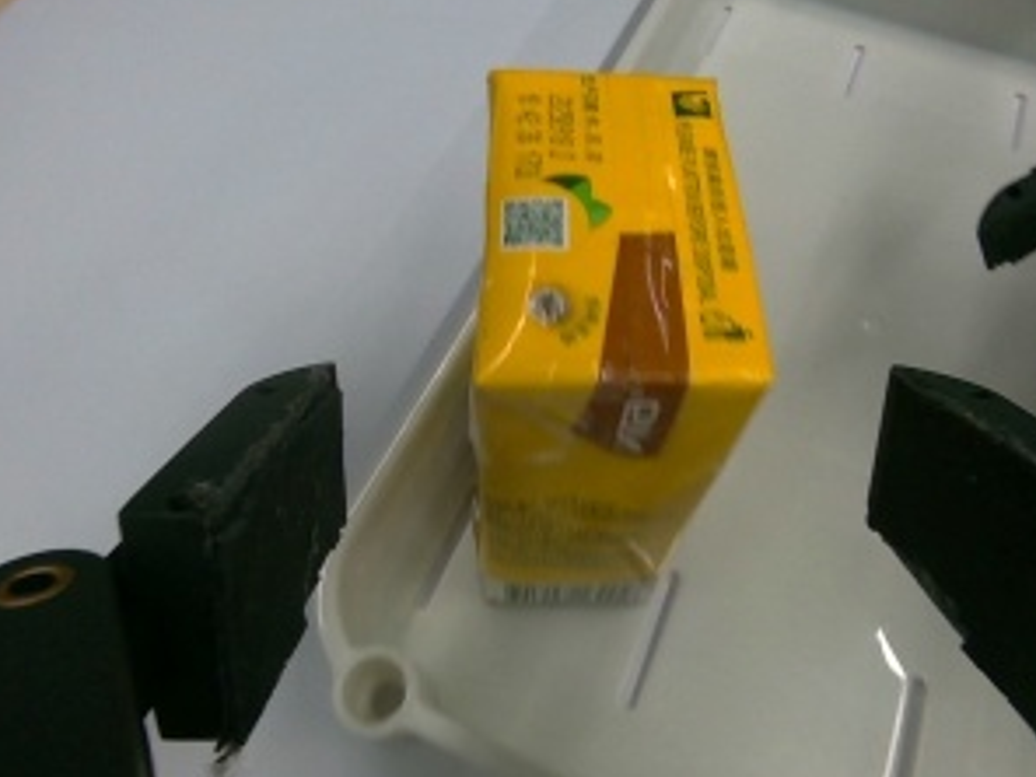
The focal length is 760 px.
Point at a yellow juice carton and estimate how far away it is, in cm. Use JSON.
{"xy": [621, 376], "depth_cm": 10.6}
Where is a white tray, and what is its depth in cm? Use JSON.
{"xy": [922, 64], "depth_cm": 29.9}
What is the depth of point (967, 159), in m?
0.28
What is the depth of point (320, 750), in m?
0.17
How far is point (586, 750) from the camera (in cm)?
17.5
